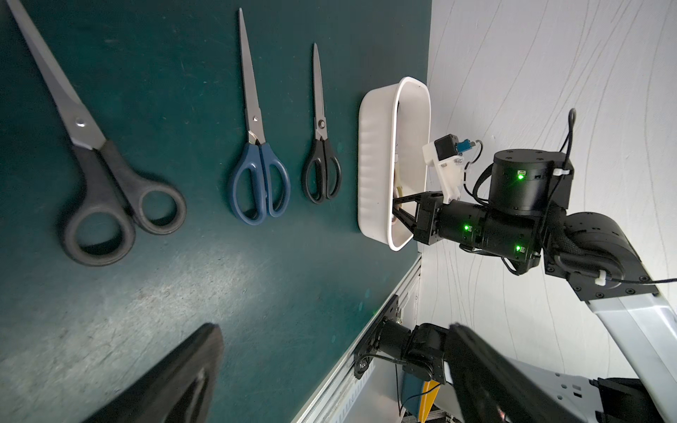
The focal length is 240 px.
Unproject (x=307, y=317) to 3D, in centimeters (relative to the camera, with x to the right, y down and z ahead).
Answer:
(-3.7, 14.3, 32.0)

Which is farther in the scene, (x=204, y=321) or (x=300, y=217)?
(x=300, y=217)

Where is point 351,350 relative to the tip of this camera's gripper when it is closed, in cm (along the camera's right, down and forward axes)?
(3.0, 20.3, 34.5)

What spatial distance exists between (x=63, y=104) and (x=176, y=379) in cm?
14.5

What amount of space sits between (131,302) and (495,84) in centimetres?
72.0

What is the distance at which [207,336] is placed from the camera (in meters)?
0.09

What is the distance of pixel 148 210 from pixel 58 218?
0.134 feet

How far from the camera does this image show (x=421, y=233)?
35.0cm

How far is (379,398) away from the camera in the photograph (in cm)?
60.4

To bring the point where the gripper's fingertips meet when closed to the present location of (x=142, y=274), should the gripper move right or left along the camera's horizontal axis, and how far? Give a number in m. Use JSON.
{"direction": "left", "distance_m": 0.132}

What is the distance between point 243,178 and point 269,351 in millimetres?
188

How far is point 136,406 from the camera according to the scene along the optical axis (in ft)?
0.20

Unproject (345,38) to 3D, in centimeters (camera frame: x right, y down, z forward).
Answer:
(1.3, -20.1, 30.7)

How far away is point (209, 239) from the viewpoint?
7.78 inches

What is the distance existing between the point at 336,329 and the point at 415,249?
1.267 ft

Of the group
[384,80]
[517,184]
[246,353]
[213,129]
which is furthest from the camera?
[384,80]

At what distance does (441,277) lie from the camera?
0.73 meters

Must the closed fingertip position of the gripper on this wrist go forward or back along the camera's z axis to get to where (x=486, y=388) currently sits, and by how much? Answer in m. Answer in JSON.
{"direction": "back", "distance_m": 0.021}

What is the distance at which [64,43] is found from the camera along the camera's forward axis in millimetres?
122

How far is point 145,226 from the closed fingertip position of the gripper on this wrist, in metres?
0.14

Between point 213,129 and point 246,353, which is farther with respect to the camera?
point 246,353

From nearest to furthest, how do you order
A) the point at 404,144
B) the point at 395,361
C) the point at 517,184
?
the point at 517,184
the point at 404,144
the point at 395,361

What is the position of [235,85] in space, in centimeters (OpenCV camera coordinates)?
(-8.4, -9.3, 19.9)

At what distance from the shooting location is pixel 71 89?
0.12m

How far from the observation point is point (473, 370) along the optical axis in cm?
7.9

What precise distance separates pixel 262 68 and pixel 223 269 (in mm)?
174

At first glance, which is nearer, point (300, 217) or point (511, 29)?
point (300, 217)
